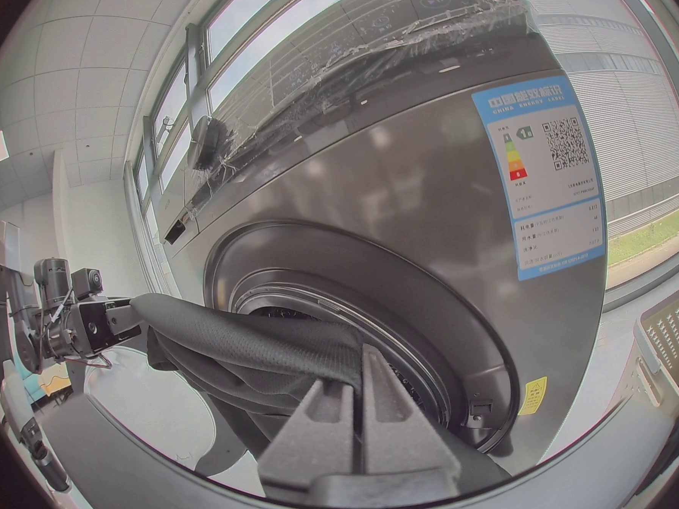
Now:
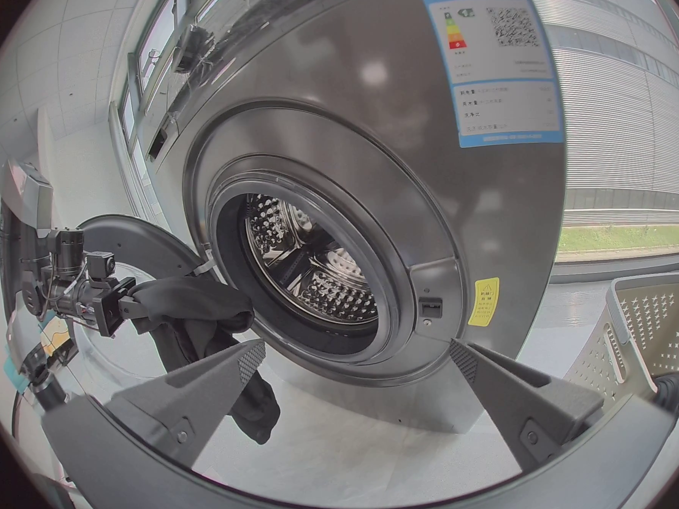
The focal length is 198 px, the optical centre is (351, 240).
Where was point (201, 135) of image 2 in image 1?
[224, 238]
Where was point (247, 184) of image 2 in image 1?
[280, 299]
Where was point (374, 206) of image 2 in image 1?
[424, 329]
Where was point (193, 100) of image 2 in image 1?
[214, 202]
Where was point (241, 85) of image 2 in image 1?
[267, 198]
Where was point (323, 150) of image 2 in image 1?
[366, 276]
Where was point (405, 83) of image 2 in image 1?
[458, 213]
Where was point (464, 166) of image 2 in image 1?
[517, 291]
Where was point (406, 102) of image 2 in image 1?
[459, 234]
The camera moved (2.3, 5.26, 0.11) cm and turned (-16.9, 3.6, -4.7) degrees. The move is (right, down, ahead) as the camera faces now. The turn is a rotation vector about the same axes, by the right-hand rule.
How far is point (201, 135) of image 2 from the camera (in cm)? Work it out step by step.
Same point in image 1: (224, 238)
Lens distortion: too large to triangulate
Depth by eye ≈ 18.1 cm
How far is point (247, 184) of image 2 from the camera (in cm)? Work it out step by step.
Same point in image 1: (280, 299)
Lens distortion: too large to triangulate
Depth by eye ≈ 18.6 cm
